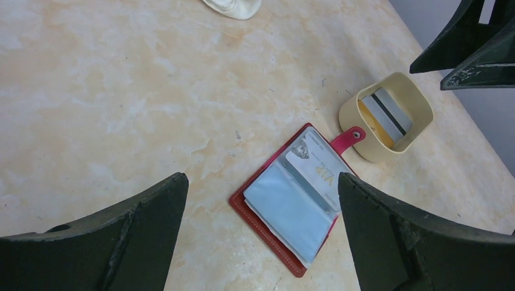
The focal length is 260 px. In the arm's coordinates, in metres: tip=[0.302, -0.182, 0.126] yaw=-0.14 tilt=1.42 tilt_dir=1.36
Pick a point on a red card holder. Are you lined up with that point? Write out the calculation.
Red card holder: at (353, 136)
Going straight down, the gripper lands at: (211, 224)
Gap right in the image ≈ 0.163 m
Gap up in the image ≈ 0.121 m
Image right, in the arm's axes = (cos(yaw), sin(yaw)) = (cos(-0.14), sin(-0.14)) = (0.990, -0.140)
Image up, in the arm's axes = (-sin(yaw), cos(yaw)) = (0.140, 0.990)
Move = gap right * image right + gap up * image up = 0.163 * (0.990, -0.140) + 0.121 * (0.140, 0.990) = (0.178, 0.097) m
Goal = tip + move = (0.302, -0.182) + (0.178, 0.097) = (0.480, -0.085) m
Length of the move = sqrt(0.178^2 + 0.097^2) = 0.203 m
Lined up (within 0.02 m)? 0.203 >= 0.02, so no
